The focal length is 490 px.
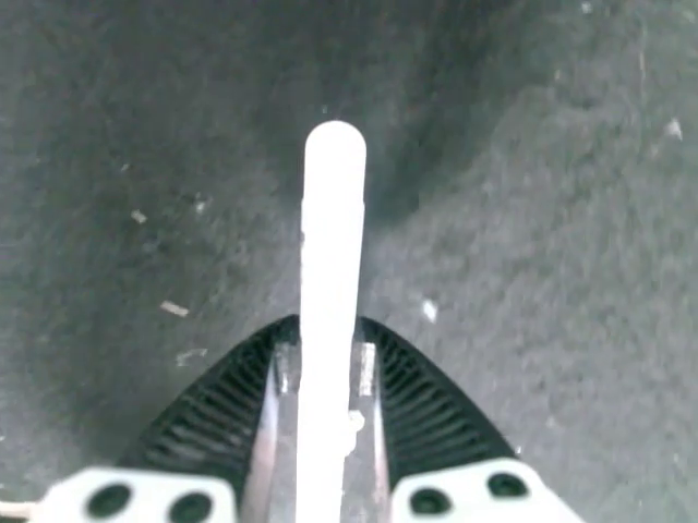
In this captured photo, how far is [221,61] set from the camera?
133 mm

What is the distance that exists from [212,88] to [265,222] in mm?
41

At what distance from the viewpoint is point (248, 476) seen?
0.265ft

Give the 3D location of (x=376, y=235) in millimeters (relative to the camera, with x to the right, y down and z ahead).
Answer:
(10, -6, 154)

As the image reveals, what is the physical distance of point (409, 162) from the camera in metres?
0.144

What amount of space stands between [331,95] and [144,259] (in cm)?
7.8

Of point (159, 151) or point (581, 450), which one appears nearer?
point (159, 151)

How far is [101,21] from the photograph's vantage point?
12.8cm

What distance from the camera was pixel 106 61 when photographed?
13.3cm

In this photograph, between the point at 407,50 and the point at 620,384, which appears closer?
the point at 407,50

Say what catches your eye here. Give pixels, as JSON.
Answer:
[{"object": "white stick", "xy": [333, 241]}]

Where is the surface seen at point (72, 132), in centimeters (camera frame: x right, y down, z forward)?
(-7.7, -3.4, 14.0)

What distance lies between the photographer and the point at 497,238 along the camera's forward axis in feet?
0.505

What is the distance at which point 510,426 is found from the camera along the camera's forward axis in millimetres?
189

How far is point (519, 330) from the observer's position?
0.169 meters

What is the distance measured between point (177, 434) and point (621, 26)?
0.143 m

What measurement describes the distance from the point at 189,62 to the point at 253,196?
0.040 metres
